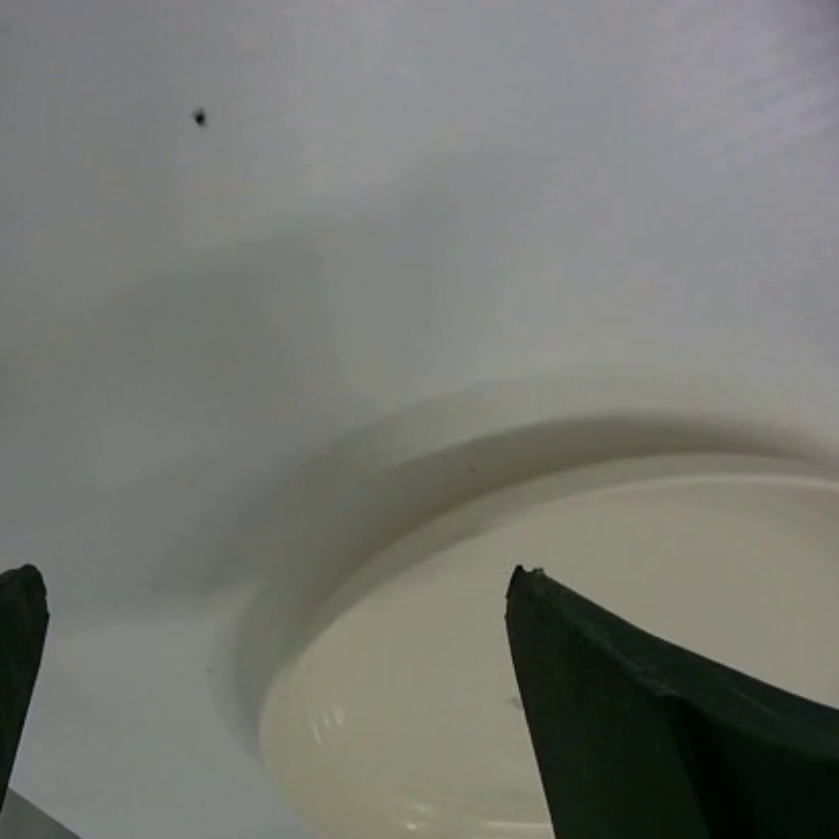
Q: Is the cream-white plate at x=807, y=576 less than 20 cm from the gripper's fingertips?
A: yes
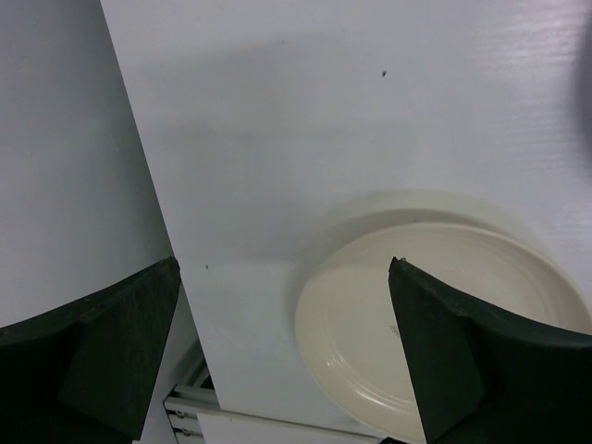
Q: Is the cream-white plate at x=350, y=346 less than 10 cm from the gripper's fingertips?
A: no
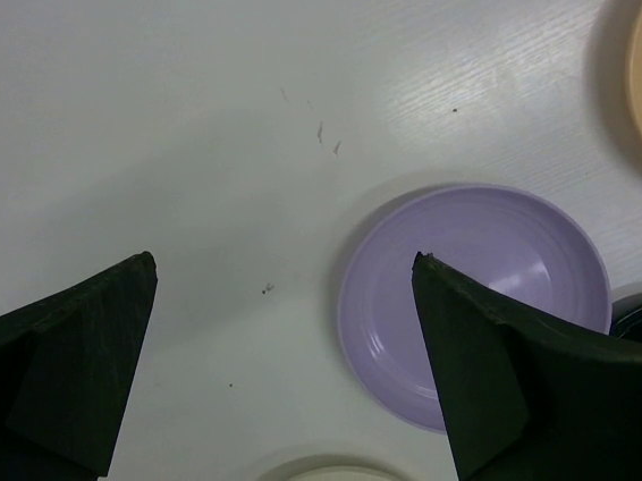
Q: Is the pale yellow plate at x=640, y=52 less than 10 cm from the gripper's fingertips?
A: no
